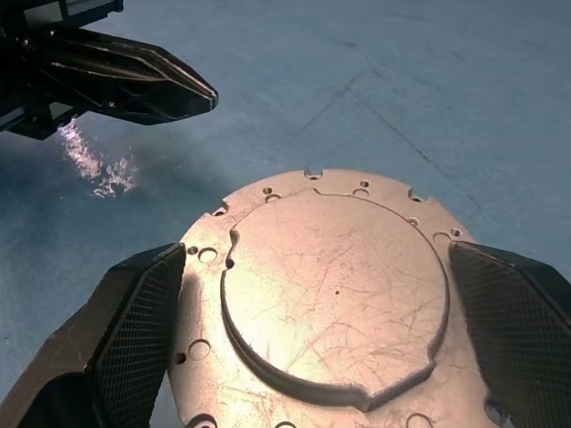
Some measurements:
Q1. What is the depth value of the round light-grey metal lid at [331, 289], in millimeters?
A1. 92

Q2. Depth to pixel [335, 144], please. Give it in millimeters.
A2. 210

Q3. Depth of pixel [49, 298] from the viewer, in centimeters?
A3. 15.8

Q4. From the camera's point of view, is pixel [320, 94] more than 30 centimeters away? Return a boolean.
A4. false

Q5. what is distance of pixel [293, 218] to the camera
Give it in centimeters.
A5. 10.7

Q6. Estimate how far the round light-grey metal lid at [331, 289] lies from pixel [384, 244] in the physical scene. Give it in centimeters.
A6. 1.9

